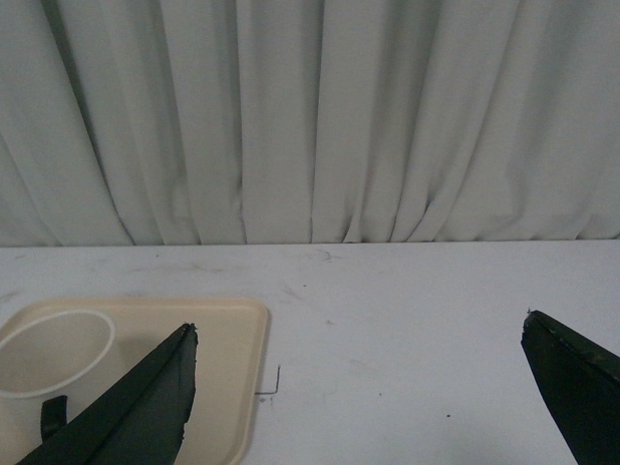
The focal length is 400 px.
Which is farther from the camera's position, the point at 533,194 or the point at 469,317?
the point at 533,194

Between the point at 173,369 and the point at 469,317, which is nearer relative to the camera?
the point at 173,369

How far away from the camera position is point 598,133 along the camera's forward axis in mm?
510

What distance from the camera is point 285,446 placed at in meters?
0.34

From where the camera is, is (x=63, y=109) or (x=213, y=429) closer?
(x=213, y=429)

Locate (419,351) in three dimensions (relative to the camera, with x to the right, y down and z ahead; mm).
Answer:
(121, 131, 438)

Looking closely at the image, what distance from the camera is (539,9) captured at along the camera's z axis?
0.43 m

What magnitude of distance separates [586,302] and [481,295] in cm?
13.2

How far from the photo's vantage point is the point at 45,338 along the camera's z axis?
1.161ft

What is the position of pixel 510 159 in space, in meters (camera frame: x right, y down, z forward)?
(0.271, -0.099, 0.539)

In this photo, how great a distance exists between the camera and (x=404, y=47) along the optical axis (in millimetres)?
462

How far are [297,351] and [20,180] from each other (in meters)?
0.45

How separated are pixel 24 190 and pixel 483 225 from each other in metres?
0.68

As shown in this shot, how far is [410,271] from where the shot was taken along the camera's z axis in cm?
56.6

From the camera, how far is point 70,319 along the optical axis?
1.172 ft

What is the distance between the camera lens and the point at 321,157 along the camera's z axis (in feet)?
1.68

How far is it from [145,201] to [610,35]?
61.3 centimetres
